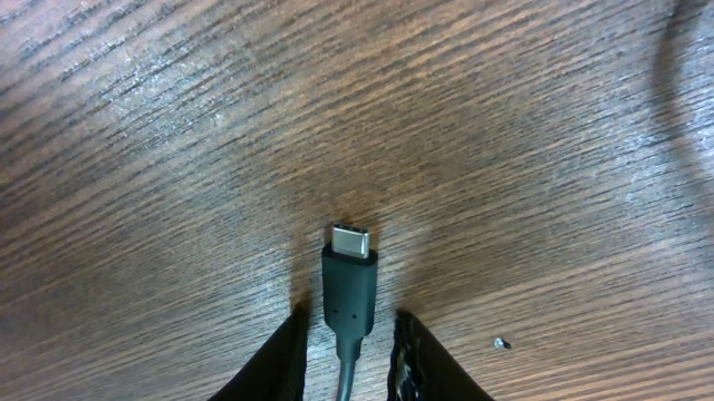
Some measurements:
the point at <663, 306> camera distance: 0.088 m
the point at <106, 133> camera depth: 0.071 m
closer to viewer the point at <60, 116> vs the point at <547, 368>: The point at <60, 116>
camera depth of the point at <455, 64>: 0.063 m
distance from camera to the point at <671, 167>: 0.070 m
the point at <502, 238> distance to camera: 0.080 m
